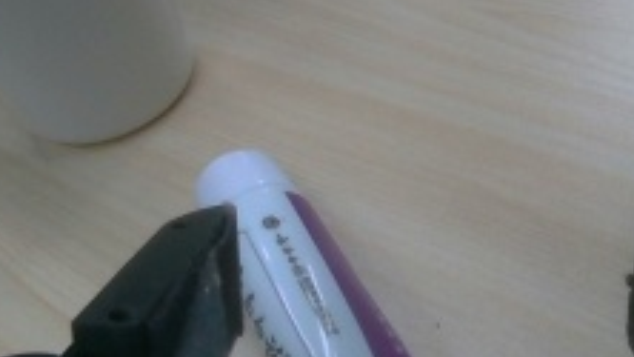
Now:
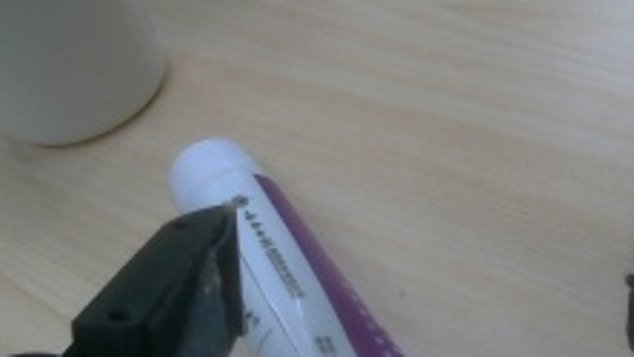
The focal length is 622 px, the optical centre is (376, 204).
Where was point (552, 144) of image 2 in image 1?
[597, 166]
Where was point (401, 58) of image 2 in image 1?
[437, 66]
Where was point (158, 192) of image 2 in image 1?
[182, 200]
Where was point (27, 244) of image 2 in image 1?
[45, 248]
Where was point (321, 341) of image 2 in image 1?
out of view
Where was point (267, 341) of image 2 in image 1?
out of view
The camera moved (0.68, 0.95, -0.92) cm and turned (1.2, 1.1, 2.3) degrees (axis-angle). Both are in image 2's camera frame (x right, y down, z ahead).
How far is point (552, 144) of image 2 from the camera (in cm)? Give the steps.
Same point in image 1: (597, 166)
Lens distortion: small
Without the rotation = (597, 166) rotated by (-1.2, -1.1, -2.3) degrees = (582, 171)
Shift in x = 582 - 552 = 30 px
Pixels from centre = 582 - 376 = 206 px
Depth = (focal length * move right - pixels from centre * move ahead) / shift = (622 * 0.68 - 206 * (-0.92)) / 30 = (422.96 - (-189.52)) / 30 = 612.48 / 30 = 20.4 cm
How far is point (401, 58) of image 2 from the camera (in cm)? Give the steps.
Same point in image 1: (437, 66)
Lens distortion: small
Without the rotation = (437, 66) rotated by (-1.2, -1.1, -2.3) degrees = (419, 78)
Shift in y = 78 - 58 = 20 px
Pixels from centre = 78 - 204 = -126 px
Depth = (focal length * move down - pixels from centre * move ahead) / shift = (622 * 0.95 - (-126) * (-0.92)) / 20 = (590.9 - 115.92) / 20 = 474.98 / 20 = 23.7 cm
